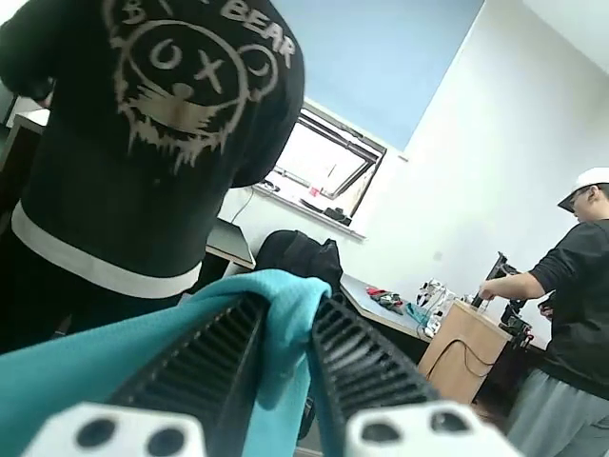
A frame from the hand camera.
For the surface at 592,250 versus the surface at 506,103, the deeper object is the surface at 506,103.
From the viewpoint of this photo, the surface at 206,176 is 0.69 m away.
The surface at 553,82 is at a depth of 3.07 m.
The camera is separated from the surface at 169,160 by 0.65 m.
